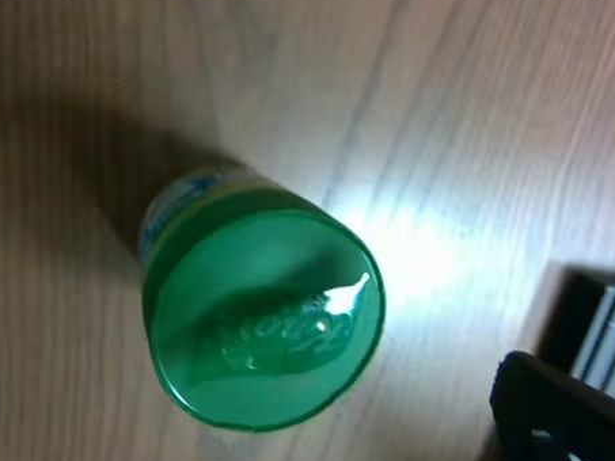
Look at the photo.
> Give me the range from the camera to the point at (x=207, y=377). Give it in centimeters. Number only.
11.0
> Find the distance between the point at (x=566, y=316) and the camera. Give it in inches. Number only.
11.2
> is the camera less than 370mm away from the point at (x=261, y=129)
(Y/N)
Y.
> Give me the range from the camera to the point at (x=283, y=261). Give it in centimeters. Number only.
11.1
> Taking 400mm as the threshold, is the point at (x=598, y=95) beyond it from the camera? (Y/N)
N.
